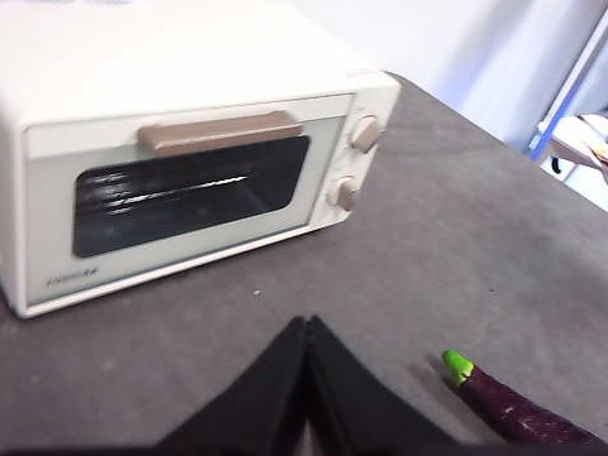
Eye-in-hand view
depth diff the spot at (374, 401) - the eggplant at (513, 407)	-0.422 metres
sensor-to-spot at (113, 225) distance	0.455 metres
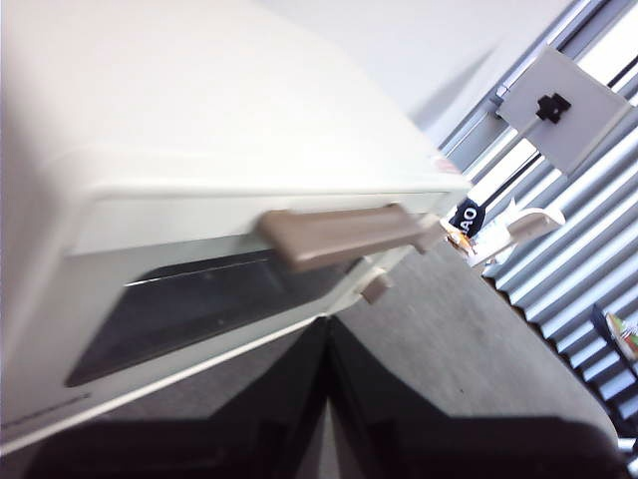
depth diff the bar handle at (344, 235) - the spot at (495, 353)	-0.480 metres
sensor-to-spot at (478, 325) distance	0.728 metres
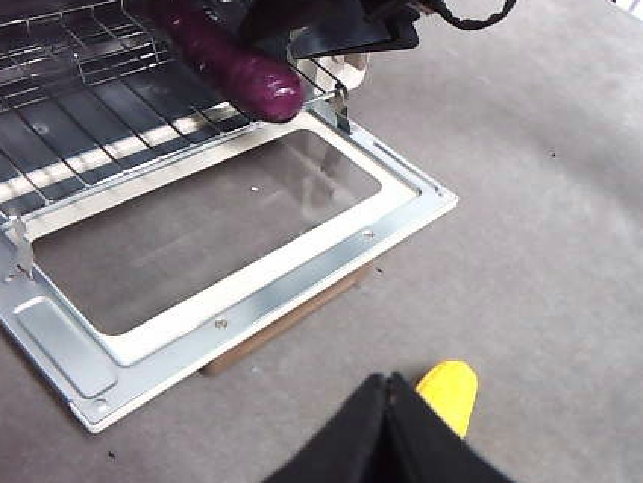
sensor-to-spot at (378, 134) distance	0.610 metres
